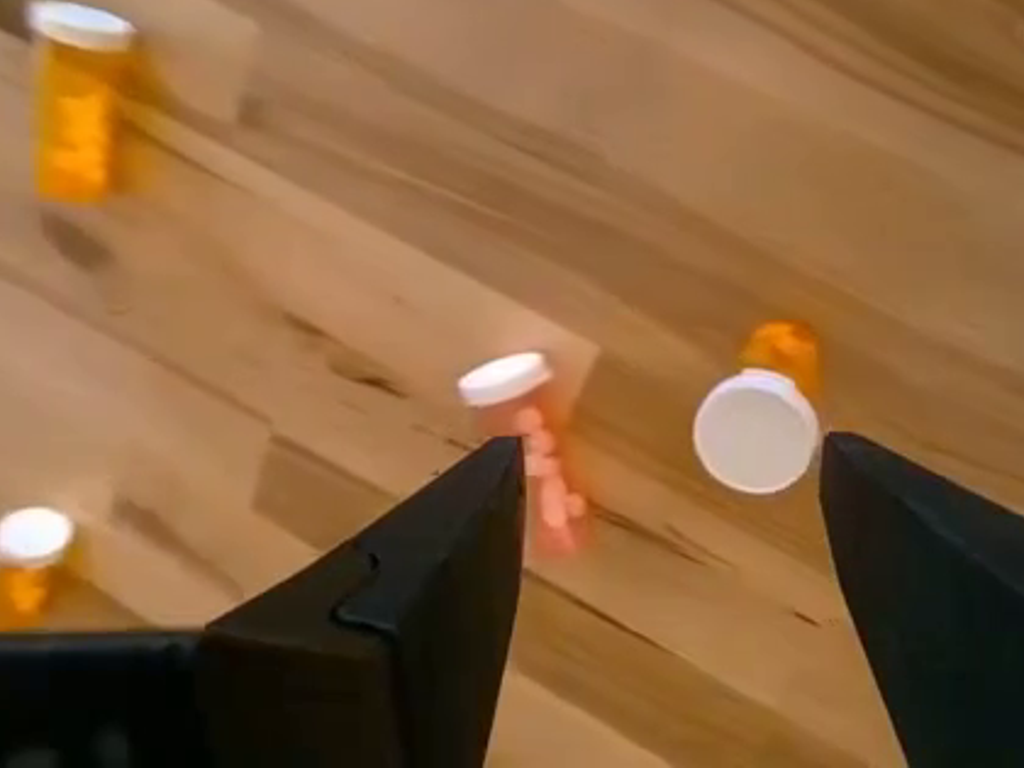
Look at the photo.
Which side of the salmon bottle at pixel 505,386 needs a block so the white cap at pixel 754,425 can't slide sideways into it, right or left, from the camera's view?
right
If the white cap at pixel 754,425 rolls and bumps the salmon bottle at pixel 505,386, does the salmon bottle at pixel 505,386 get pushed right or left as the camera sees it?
left
